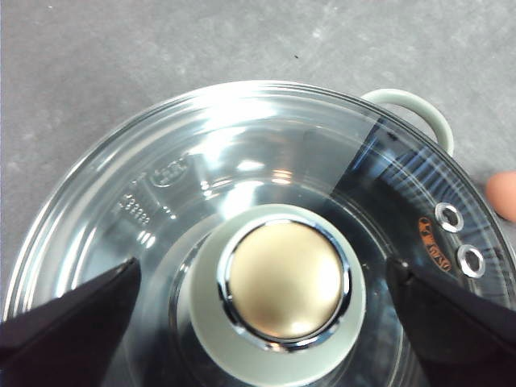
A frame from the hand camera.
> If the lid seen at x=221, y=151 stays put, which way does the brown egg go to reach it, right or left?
Left.
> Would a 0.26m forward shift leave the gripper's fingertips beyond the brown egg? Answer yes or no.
Yes.
